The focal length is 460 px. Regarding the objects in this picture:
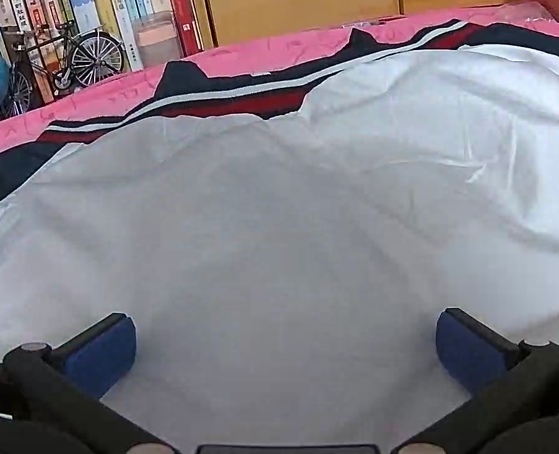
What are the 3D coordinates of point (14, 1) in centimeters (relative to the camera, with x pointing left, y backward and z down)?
(29.9, -41.4, -25.0)

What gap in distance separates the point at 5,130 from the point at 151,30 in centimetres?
19.2

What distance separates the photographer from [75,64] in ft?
1.563

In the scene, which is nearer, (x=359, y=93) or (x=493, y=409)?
(x=493, y=409)

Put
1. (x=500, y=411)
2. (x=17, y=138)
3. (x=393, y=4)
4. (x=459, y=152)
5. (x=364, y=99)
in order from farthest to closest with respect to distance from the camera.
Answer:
(x=393, y=4)
(x=17, y=138)
(x=364, y=99)
(x=459, y=152)
(x=500, y=411)

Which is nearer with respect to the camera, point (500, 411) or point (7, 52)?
point (500, 411)

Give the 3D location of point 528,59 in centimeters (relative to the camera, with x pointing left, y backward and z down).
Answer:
(-16.1, -25.6, -10.8)

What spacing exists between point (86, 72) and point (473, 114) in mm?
433

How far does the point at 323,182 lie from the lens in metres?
0.205

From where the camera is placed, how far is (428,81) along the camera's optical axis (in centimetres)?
25.0

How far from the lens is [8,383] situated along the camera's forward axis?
83 mm

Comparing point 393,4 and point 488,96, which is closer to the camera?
point 488,96

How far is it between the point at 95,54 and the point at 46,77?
63 millimetres

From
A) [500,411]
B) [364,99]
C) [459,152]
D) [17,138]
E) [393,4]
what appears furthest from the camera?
[393,4]

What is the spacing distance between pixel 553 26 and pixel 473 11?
117 mm

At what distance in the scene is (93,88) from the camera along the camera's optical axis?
1.505 feet

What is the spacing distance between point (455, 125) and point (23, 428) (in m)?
0.224

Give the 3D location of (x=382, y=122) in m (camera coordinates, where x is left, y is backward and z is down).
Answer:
(-0.054, -0.236, -0.055)

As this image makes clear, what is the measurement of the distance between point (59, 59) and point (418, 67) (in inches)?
16.01

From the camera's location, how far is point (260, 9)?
483 millimetres

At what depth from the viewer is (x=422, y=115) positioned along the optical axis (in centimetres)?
23.2

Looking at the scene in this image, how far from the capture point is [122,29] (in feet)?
1.599

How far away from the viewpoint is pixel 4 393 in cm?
8.3
